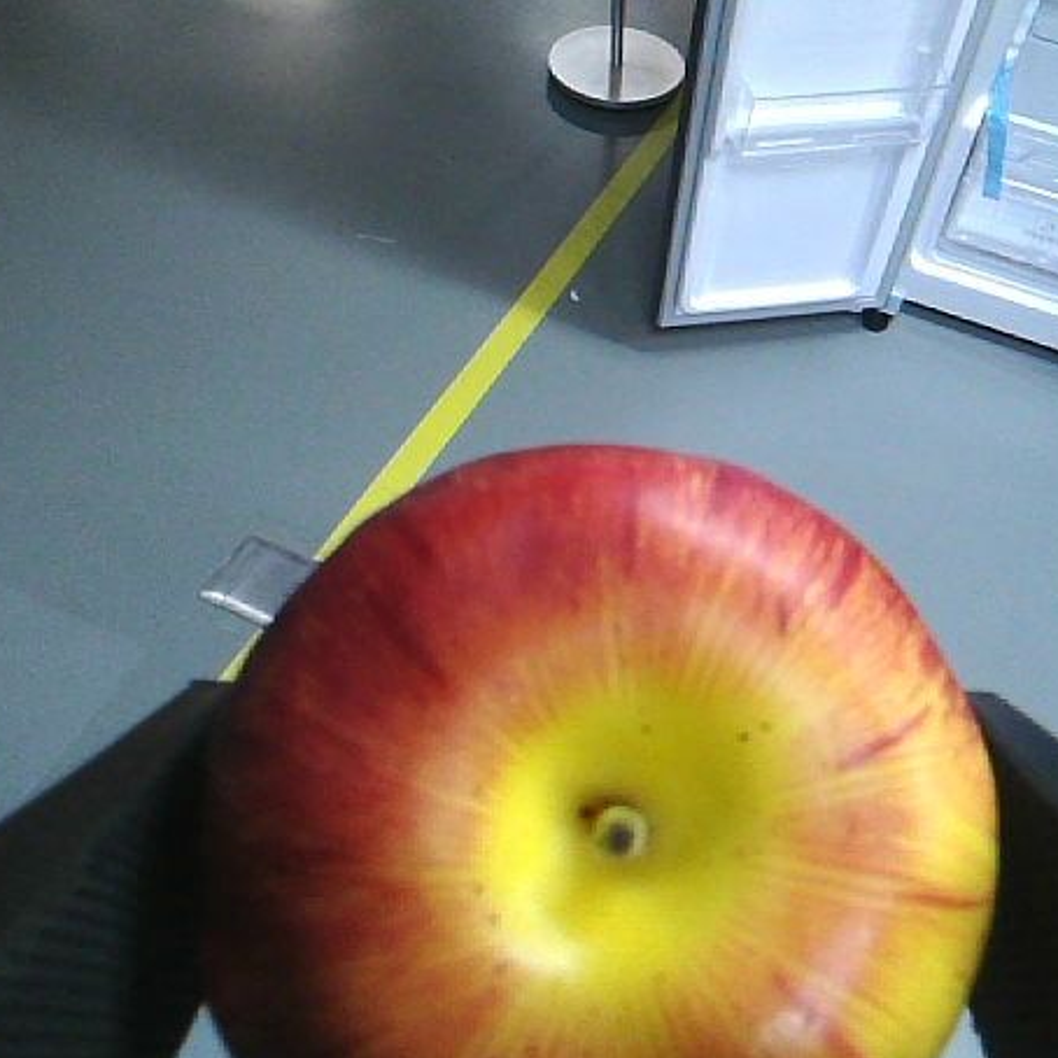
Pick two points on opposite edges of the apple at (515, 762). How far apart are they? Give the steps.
Actual size ~ 7.0 cm
Edge pixels: (208, 762), (986, 762)
Apparent size = 986 - 208 = 778 px
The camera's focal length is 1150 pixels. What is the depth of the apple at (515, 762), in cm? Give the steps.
Distance from the camera = focal length * actual size / apparent size = 1150 * 7.0 / 778 = 10.3 cm
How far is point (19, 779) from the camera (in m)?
1.325
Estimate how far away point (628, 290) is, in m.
1.927
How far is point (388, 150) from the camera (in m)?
2.151
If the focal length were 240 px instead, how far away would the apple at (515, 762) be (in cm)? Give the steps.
Distance from the camera = focal length * actual size / apparent size = 240 * 7.0 / 778 = 2.2 cm
